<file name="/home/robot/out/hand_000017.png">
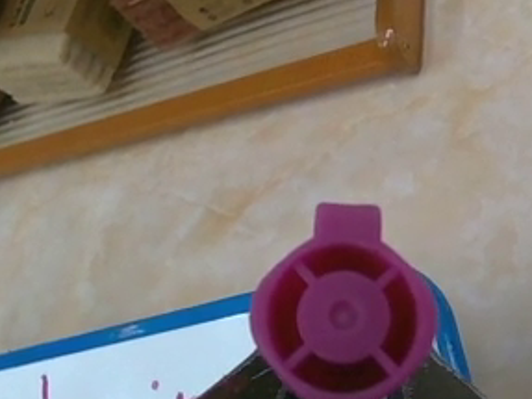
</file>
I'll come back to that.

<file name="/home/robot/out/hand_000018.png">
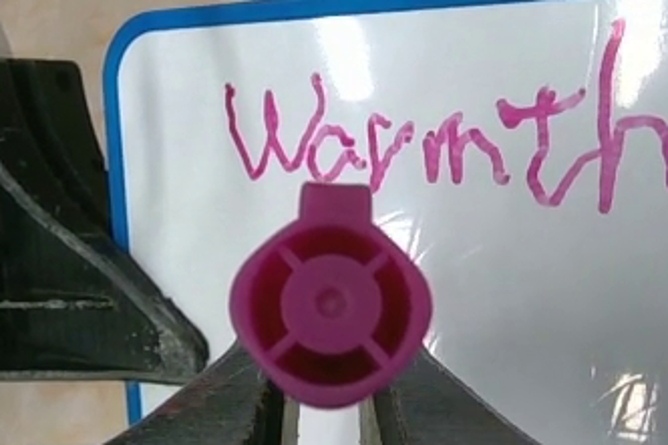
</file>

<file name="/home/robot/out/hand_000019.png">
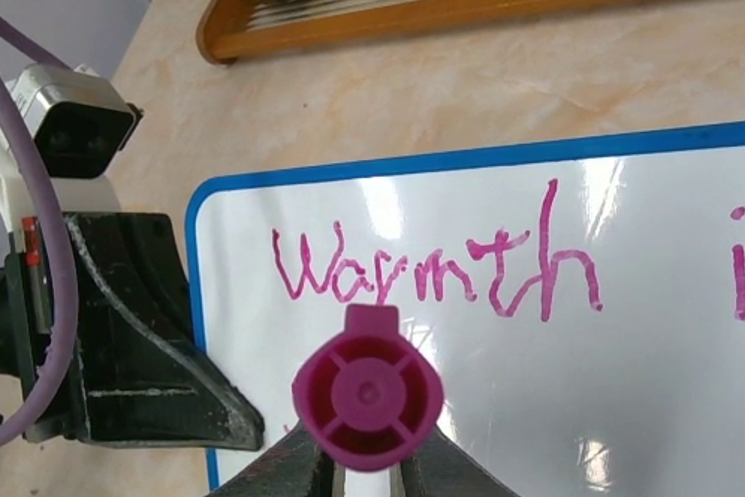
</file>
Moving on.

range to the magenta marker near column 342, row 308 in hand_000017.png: 0.073 meters
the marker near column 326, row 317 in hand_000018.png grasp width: 0.017 meters
